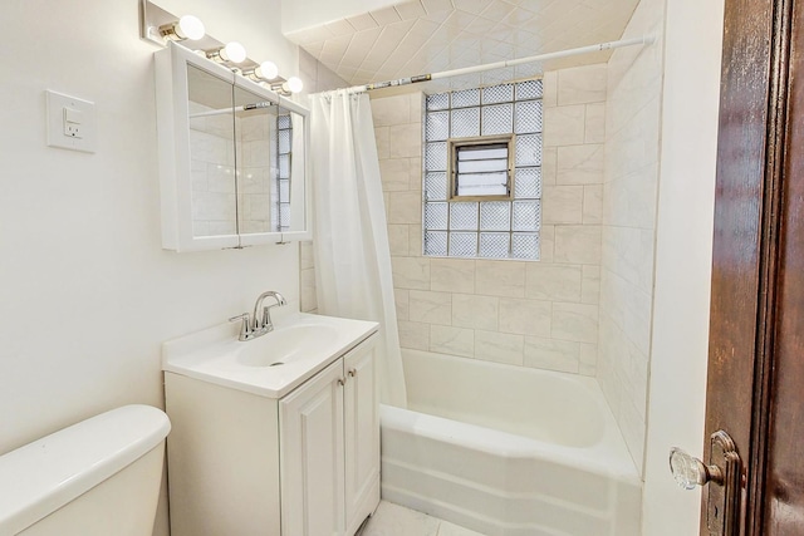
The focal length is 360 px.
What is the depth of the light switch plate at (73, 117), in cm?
95.9
